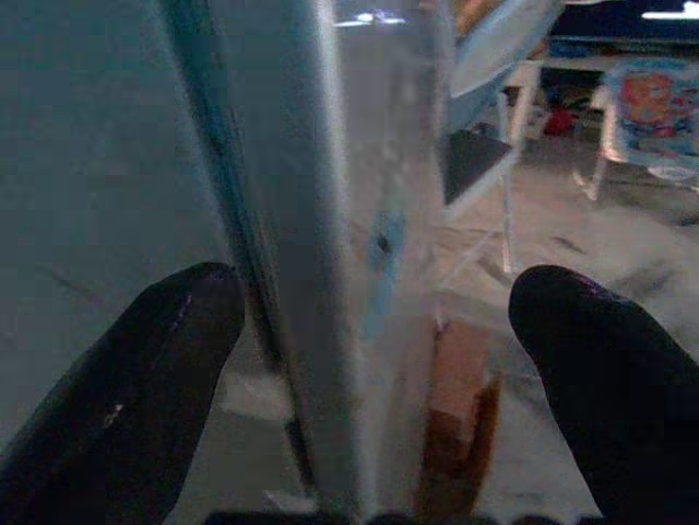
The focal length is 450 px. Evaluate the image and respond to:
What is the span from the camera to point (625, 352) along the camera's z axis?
0.223ft

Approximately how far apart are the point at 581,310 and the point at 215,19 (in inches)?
4.07

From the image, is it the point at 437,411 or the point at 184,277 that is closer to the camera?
the point at 184,277

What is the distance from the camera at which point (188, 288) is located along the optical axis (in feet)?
0.26

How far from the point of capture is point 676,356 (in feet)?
0.22

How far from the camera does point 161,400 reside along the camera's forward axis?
0.07 meters

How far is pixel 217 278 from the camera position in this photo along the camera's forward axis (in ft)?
0.29

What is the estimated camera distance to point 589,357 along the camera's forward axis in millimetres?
74

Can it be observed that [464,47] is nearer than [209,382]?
No

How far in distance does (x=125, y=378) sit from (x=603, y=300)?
0.08 meters

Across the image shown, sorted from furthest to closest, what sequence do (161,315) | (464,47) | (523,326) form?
(464,47) > (523,326) > (161,315)

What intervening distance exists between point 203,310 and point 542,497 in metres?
0.91

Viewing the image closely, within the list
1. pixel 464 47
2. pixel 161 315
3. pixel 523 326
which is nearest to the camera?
pixel 161 315

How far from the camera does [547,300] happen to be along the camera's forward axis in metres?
0.09

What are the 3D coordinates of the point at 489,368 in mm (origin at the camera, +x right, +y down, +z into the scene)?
(294, 227, 968)

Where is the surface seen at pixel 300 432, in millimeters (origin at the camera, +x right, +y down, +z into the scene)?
(-24, 77, 204)

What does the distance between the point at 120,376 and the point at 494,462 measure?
0.91 metres

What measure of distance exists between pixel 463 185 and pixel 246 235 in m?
0.80

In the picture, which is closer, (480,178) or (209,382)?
(209,382)

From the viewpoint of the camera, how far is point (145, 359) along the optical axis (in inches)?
2.57

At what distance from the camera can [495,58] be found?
807 mm

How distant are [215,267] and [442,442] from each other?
781mm

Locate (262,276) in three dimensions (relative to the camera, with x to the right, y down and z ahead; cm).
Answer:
(-3.0, 0.4, 14.4)
